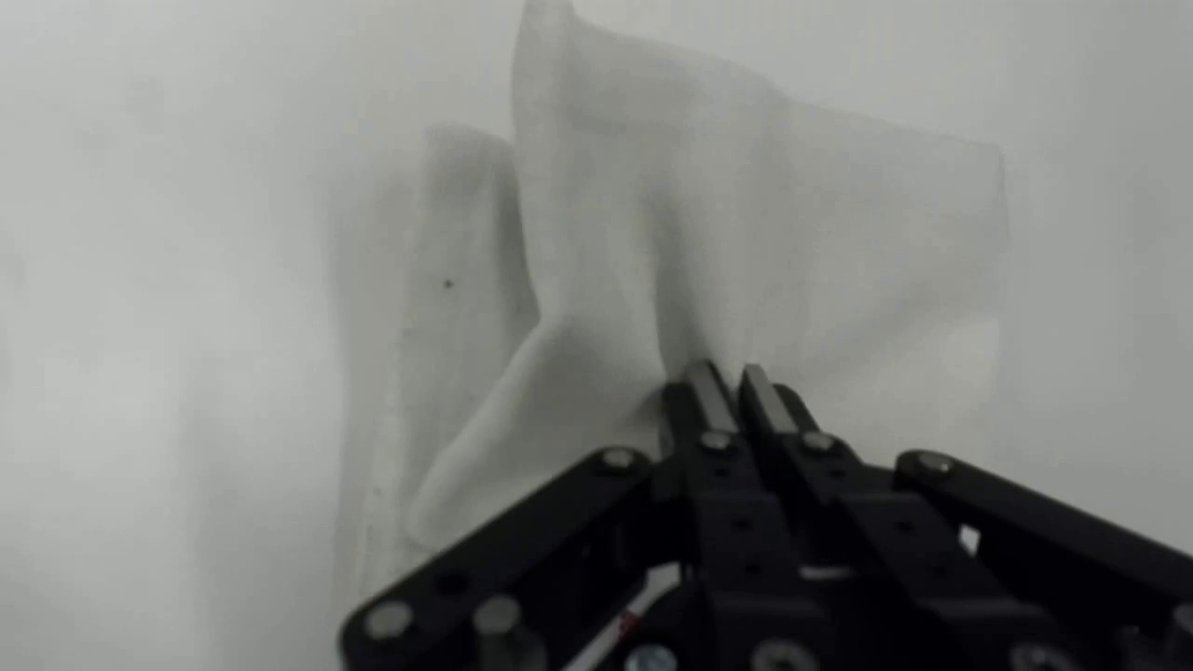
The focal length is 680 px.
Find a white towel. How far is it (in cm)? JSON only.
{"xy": [710, 220], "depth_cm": 16.3}
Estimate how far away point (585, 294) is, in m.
0.161
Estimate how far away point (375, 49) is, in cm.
19.4
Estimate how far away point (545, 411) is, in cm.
16.6
